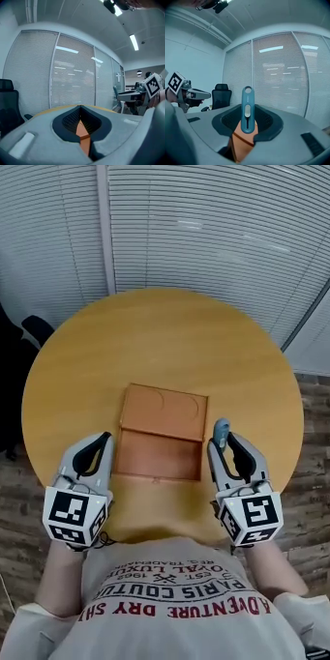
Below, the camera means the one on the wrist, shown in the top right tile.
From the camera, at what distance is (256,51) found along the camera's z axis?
3.387ft

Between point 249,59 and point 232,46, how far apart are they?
39.84 inches

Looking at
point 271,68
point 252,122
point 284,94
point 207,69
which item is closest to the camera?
point 252,122

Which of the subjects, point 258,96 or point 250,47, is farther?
point 250,47

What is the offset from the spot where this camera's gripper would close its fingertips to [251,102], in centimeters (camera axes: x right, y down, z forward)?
(1.1, -0.5, 0.1)

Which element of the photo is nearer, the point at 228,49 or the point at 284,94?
the point at 284,94

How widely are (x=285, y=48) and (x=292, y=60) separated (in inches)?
11.50

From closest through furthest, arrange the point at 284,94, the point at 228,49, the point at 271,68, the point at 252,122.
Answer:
the point at 252,122 < the point at 284,94 < the point at 271,68 < the point at 228,49

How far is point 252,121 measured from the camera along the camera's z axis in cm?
9.5

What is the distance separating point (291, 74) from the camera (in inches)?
26.38

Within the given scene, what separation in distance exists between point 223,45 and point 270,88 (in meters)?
2.532

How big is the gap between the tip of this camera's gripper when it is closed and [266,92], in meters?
0.863

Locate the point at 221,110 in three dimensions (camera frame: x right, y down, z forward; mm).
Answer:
(-45, 48, 71)

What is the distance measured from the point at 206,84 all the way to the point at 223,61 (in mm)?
1017

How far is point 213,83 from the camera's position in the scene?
1.448m

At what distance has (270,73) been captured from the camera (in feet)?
2.811

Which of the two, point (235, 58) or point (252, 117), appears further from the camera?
point (235, 58)

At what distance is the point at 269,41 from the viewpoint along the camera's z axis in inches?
34.73

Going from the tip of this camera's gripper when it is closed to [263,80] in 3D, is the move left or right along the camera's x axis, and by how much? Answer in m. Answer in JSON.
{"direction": "right", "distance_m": 0.309}

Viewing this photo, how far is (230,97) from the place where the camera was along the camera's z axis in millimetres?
1206

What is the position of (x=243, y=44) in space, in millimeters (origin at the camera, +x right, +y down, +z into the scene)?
(-123, -1171, 1262)

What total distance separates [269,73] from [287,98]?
58.6 centimetres

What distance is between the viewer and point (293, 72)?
0.648 meters

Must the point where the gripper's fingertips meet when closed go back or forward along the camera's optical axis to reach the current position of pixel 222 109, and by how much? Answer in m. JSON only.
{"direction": "back", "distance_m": 0.032}

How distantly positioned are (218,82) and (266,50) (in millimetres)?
1752

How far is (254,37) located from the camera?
3.477 ft

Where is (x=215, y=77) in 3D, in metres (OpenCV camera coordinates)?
(-1.111, -0.169, 1.520)
